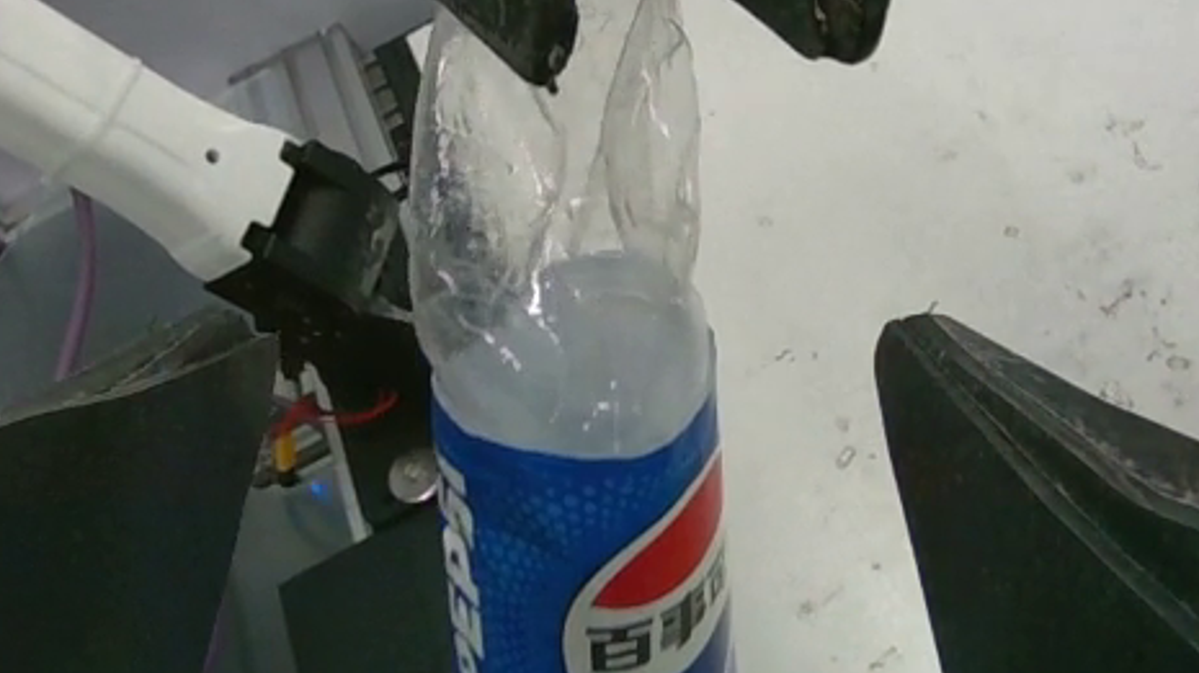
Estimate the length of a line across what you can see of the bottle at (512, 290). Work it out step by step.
Physical span ≈ 3.6 cm
Opposite edges: (413, 297), (689, 280)
Span in pixels = √((689 − 413)² + (297 − 280)²) = 277 px
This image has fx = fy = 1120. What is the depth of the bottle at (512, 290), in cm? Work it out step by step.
Distance = focal length × physical span / span in pixels = 1120 × 3.6 / 277 = 14.6 cm
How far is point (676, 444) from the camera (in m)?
0.131
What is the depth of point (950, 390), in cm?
12.2
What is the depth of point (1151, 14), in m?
0.613
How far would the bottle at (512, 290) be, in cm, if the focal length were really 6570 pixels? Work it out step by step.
Distance = focal length × physical span / span in pixels = 6570 × 3.6 / 277 = 85.4 cm
